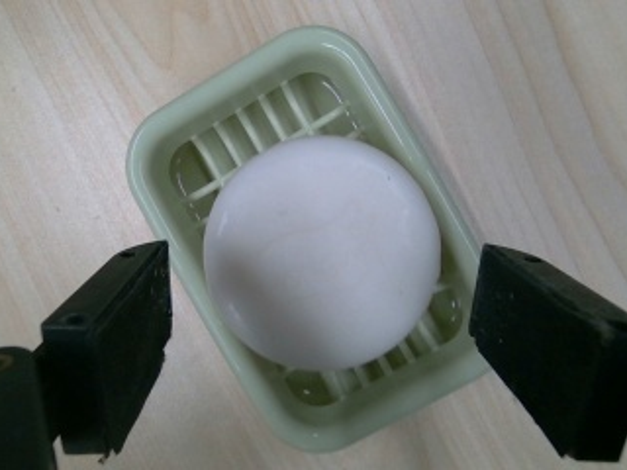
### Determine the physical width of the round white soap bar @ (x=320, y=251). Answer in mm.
63 millimeters

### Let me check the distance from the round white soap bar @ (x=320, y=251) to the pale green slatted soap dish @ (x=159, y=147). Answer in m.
0.064 meters

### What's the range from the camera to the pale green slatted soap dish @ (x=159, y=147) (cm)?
13.6 centimeters

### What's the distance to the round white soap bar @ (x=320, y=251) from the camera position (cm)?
11.1 centimeters

